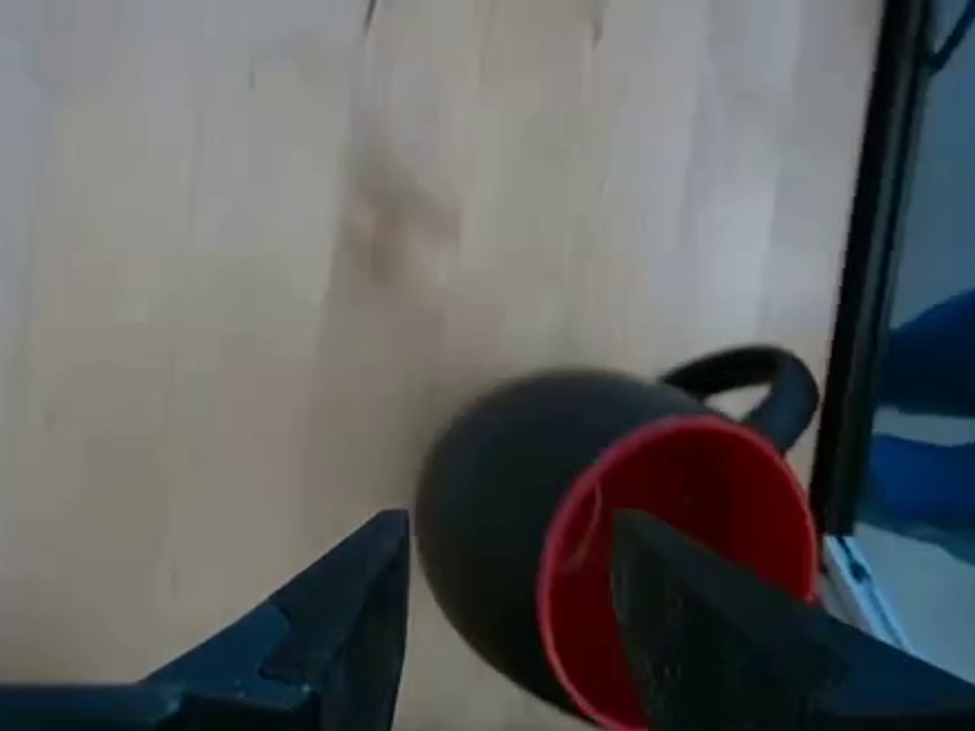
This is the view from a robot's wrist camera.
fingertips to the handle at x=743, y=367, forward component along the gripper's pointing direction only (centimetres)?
About 14.3 centimetres along the axis.
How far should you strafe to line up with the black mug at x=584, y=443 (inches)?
Close to 1.0 inches to the right.
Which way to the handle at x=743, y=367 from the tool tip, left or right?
Hmm, right.
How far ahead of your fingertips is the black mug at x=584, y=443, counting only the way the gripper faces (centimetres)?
Around 7.4 centimetres forward.
